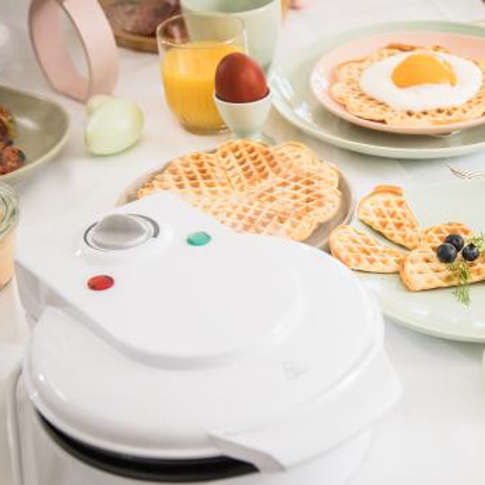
* **the glass of orange juice depth value (mm):** 1019
* **the glass of orange juice at x=196, y=64 to the mint green plate at x=411, y=144 dist (mm):** 202
* **nearest pick (the mint green plate at x=411, y=144, the point at x=127, y=263):** point at x=127, y=263
* **camera proximity the point at x=214, y=239 vs the point at x=288, y=78:** point at x=214, y=239
